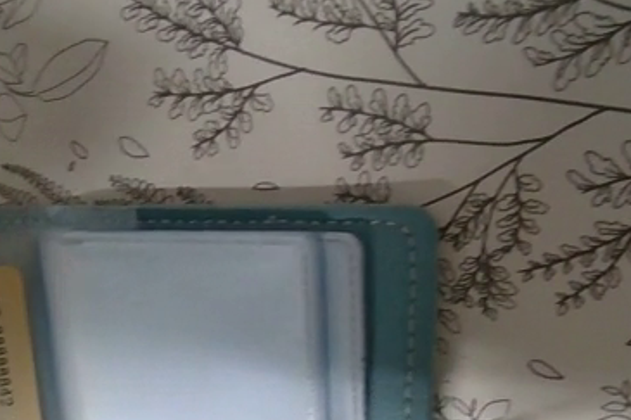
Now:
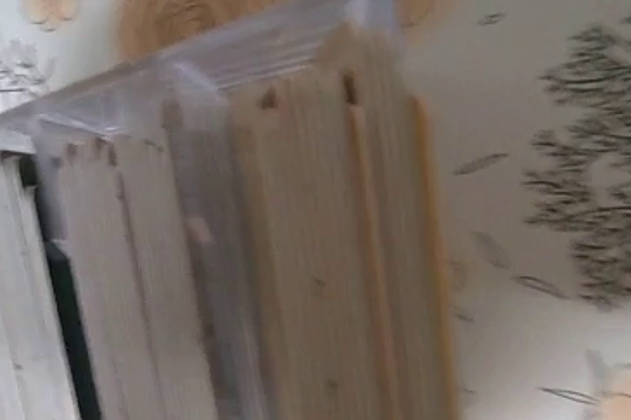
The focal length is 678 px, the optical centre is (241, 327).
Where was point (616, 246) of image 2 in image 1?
out of view
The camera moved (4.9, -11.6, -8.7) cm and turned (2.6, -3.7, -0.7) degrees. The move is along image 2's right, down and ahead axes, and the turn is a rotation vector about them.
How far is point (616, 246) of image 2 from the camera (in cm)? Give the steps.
Same point in image 1: out of view, so can't triangulate
Depth ≈ 12.3 cm
